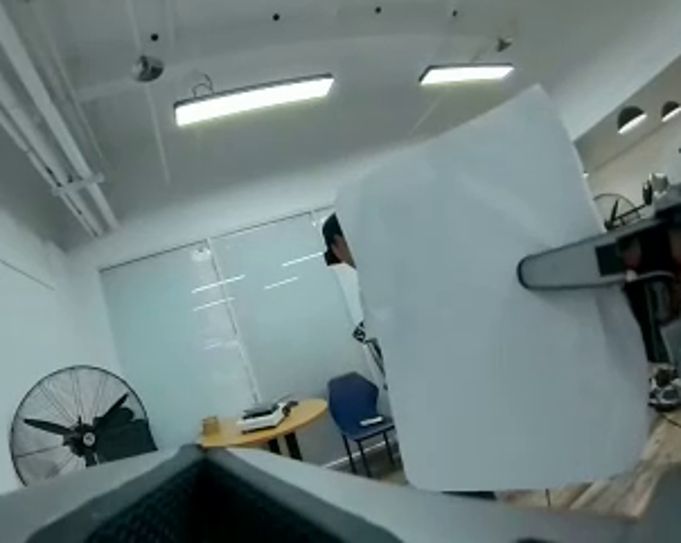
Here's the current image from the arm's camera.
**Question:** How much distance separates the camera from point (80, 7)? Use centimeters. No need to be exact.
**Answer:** 160 cm

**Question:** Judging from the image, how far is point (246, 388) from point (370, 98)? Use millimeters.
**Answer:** 3671 mm

